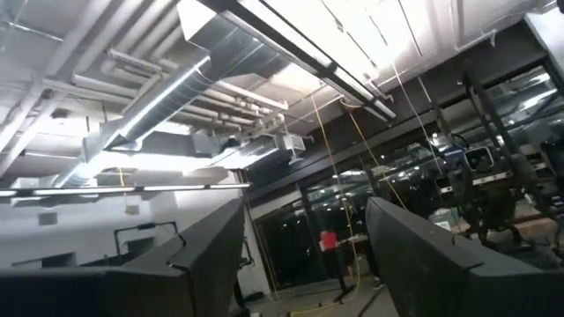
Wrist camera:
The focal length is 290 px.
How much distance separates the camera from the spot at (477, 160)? The spot at (477, 160) appears at a camera distance of 0.6 m.
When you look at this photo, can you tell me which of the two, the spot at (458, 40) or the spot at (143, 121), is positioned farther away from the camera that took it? As for the spot at (458, 40) and the spot at (143, 121), the farther away is the spot at (458, 40).
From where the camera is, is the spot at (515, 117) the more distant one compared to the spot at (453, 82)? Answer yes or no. No
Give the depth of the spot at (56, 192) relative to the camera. In camera coordinates, the spot at (56, 192) has a depth of 3.4 m.
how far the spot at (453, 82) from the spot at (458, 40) The estimated distance from the spot at (458, 40) to the spot at (453, 82) is 0.6 m.
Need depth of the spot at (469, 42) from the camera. The spot at (469, 42) appears at a camera distance of 4.0 m.
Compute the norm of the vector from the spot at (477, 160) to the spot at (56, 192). Taking depth into account, the spot at (477, 160) and the spot at (56, 192) are 4.2 m apart.
